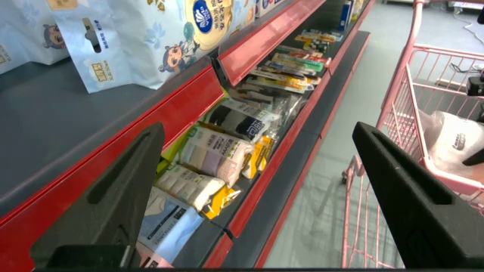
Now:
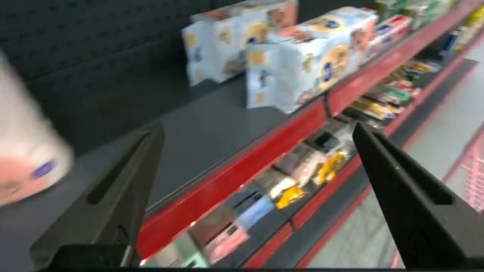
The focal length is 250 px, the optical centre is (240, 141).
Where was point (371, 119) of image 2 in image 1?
[293, 94]
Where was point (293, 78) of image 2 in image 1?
[138, 22]
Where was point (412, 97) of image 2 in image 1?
[325, 66]
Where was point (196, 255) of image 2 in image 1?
out of view
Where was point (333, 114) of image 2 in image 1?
[233, 83]
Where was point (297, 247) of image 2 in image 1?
[248, 251]
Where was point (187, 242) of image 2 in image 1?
out of view
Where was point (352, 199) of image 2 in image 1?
[293, 182]
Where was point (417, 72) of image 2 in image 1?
[325, 44]
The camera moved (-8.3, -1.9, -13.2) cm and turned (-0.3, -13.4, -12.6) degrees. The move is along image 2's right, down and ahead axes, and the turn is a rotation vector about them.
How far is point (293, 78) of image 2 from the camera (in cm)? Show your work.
In image 1: (138, 22)
Lens distortion: small
Corrected for the turn = (138, 22) rotated by (0.3, 13.4, 12.6) degrees = (227, 14)
Parallax in x = 227 - 293 = -66 px
Pixels from centre = 227 - 240 = -13 px
Depth = (focal length · move right - pixels from centre · move ahead) / parallax = (250 · (-8.3) - (-13) · (-13.2)) / (-66) = (-2075 - 171.6) / (-66) = -2246.6 / (-66) = 34.0 cm
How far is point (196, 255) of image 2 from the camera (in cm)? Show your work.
In image 1: out of view, so can't triangulate
Depth by eye ≈ 57.8 cm
